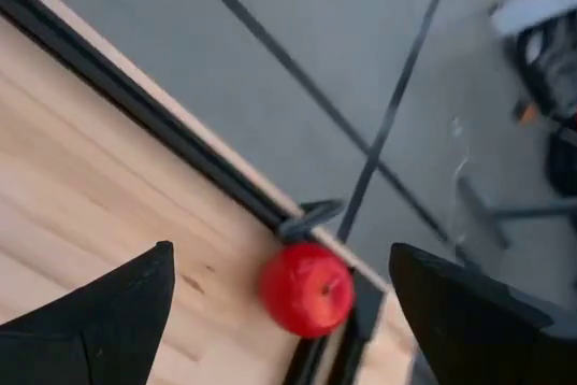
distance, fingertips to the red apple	192 millimeters
